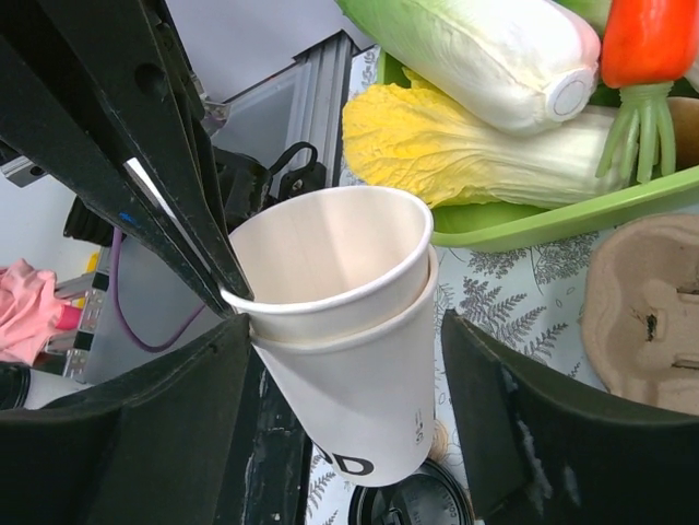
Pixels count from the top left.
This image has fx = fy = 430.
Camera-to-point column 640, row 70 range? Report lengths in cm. 21.3 cm.
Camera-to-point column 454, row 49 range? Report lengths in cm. 26.3 cm.
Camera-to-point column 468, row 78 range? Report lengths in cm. 26.1 cm.
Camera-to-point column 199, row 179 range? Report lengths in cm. 13.5 cm.
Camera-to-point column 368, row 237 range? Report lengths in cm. 20.2 cm.
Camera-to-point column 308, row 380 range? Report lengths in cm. 15.5 cm.
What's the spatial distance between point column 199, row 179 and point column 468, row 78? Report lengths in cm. 19.5 cm.
